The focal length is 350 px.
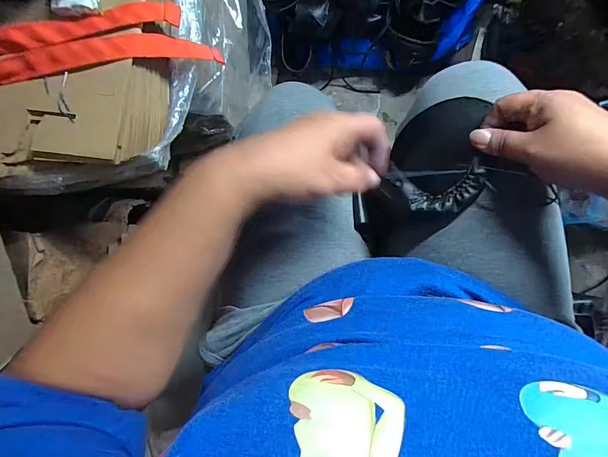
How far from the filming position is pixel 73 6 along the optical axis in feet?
1.064

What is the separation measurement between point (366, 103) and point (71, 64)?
1.858ft

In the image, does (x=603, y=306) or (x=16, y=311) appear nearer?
(x=16, y=311)

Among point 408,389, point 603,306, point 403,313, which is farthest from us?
point 603,306

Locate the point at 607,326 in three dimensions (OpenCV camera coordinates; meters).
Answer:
(0.431, 0.138, 0.493)

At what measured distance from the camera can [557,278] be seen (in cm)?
31.4

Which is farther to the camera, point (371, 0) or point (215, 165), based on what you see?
point (371, 0)

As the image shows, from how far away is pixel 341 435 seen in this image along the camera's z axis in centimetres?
14.4

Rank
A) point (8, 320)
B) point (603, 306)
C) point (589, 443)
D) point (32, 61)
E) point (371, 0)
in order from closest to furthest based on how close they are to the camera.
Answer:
point (589, 443), point (32, 61), point (8, 320), point (371, 0), point (603, 306)

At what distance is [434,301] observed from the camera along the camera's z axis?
0.234m

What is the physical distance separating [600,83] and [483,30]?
32.0 cm

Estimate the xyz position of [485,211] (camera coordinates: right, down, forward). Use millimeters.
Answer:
(163, -16, 311)

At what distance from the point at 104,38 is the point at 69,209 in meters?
0.282

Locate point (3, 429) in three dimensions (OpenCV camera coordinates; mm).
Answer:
(-157, 105, 191)

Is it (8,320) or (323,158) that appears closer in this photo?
(323,158)

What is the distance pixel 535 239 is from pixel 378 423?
24.9 centimetres

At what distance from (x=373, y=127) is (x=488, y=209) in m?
0.133

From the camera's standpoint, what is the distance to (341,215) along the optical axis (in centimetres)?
37.0

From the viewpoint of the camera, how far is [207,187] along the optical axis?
22.7 cm

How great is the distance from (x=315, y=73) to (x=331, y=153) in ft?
1.952

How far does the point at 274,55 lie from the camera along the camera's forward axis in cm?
76.4

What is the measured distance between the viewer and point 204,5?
382 millimetres

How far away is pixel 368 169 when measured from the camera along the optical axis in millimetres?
279
